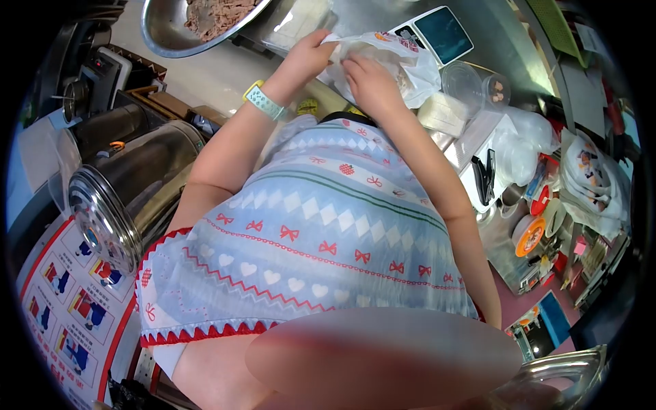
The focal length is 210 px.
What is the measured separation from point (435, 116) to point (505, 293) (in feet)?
4.878

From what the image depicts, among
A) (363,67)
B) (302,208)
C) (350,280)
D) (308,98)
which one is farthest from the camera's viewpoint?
(308,98)

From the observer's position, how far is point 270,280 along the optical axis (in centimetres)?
16.2

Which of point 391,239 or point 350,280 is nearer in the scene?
point 350,280

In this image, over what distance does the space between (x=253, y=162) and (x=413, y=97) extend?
318 millimetres

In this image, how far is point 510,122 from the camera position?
0.360 meters

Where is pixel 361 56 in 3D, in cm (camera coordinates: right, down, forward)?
(6.3, -27.1, 30.5)

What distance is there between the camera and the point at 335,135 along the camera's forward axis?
37.2 cm

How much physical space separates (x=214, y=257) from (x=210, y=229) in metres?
0.031

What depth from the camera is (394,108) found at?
310mm

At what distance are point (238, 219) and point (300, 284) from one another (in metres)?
0.090

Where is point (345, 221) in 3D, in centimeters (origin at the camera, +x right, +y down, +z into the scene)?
(1.9, 1.4, 20.7)

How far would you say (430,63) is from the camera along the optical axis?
0.947ft

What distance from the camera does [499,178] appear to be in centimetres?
42.4

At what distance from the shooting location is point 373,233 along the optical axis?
0.689 ft

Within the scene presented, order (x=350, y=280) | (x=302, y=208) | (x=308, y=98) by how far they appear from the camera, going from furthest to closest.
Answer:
(x=308, y=98)
(x=302, y=208)
(x=350, y=280)

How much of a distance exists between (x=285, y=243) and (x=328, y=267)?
0.044m

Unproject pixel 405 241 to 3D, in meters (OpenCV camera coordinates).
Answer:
(0.084, 0.037, 0.210)

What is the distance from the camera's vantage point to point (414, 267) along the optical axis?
197 millimetres

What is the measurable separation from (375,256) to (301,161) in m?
0.136

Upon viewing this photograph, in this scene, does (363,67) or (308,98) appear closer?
(363,67)

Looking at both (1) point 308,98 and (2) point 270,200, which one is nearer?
(2) point 270,200

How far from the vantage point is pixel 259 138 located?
11.50 inches
